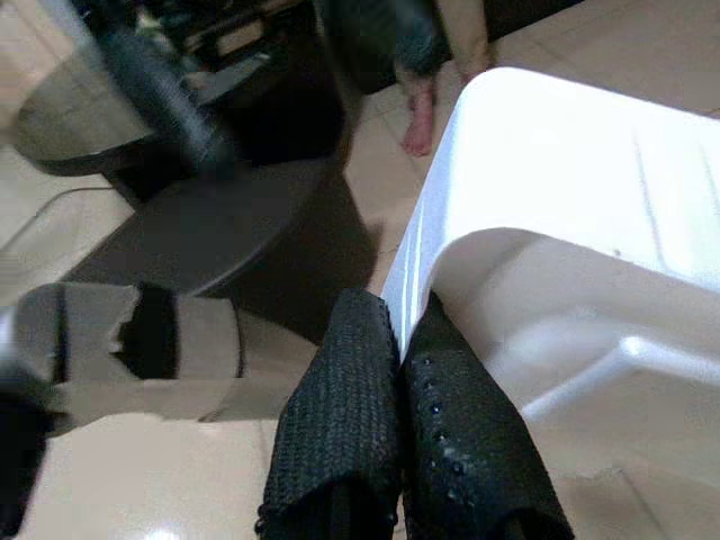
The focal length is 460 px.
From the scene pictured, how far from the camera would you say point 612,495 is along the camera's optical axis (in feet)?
2.045

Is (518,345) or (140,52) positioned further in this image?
(140,52)

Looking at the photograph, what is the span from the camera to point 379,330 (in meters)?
0.073

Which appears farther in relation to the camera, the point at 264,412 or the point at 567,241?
the point at 264,412

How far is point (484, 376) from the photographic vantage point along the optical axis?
0.066 m

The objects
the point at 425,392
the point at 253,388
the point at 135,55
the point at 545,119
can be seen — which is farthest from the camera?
the point at 253,388

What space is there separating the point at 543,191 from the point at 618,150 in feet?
0.085

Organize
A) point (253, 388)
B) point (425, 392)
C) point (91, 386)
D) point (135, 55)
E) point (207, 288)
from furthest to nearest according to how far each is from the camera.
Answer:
point (207, 288)
point (253, 388)
point (91, 386)
point (135, 55)
point (425, 392)

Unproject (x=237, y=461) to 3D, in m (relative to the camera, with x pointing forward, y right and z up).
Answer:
(0.800, -0.222, -0.349)

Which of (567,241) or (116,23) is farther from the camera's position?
(116,23)

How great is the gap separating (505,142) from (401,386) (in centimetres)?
4.7

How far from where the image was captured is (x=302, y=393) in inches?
2.45

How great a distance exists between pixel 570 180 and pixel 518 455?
1.79 inches

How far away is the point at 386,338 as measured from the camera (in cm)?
7.3

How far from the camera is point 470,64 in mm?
1102

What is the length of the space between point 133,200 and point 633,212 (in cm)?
101.2

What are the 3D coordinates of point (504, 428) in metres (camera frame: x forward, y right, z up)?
(0.059, 0.019, -0.021)

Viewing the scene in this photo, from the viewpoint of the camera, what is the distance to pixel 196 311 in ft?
1.088

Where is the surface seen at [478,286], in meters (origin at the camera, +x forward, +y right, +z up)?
(0.083, 0.021, -0.004)

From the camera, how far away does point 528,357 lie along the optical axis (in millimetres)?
94

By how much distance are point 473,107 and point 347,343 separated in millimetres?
54

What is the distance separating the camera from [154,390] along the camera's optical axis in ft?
0.960

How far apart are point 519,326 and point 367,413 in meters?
0.042
